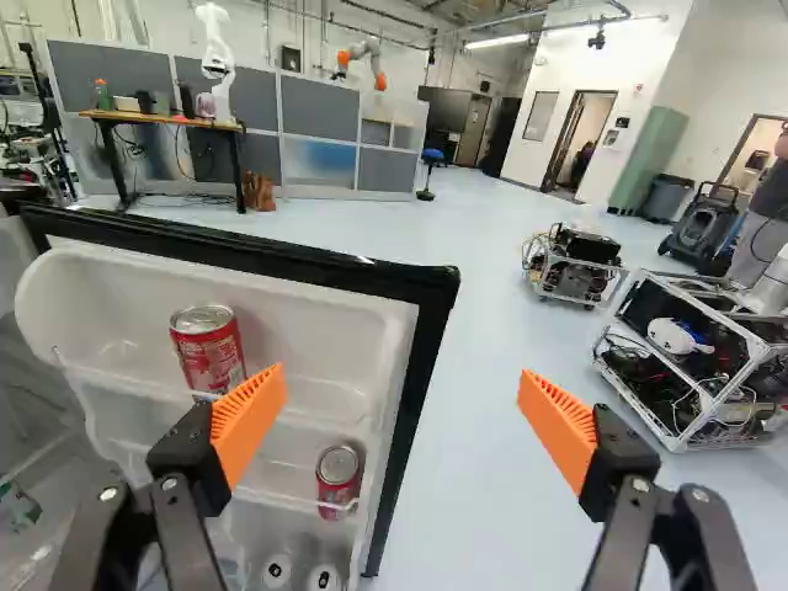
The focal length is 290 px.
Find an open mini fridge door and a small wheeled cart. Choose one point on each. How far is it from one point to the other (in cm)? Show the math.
Open mini fridge door: at (425, 358), depth ~ 32.5 cm
Small wheeled cart: at (574, 265), depth ~ 197.1 cm
Difference across the image ~ 115.9 cm
Depth difference = 197.1 - 32.5 = 164.6 cm
Straight-line distance = sqrt(difference across the image**2 + depth difference**2) = sqrt(115.9**2 + 164.6**2) = 201.3 cm
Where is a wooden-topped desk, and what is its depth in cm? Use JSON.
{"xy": [161, 120], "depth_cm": 217.7}
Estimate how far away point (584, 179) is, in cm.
622.6
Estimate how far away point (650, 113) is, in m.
5.02
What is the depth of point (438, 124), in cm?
789.8
